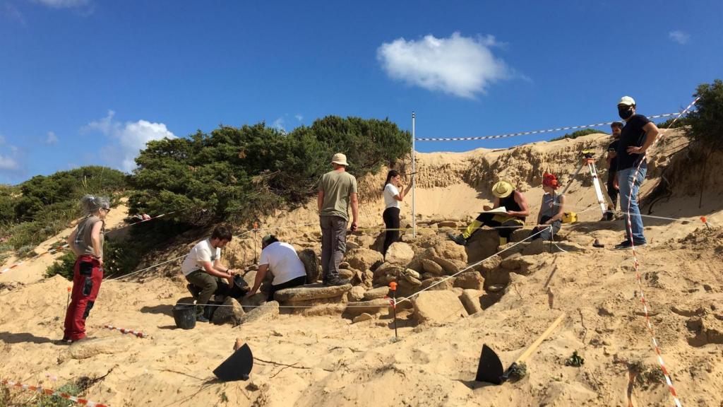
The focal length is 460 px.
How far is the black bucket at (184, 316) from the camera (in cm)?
564.1
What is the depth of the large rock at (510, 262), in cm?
518.4
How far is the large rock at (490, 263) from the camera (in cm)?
544.9
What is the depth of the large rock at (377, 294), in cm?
566.0
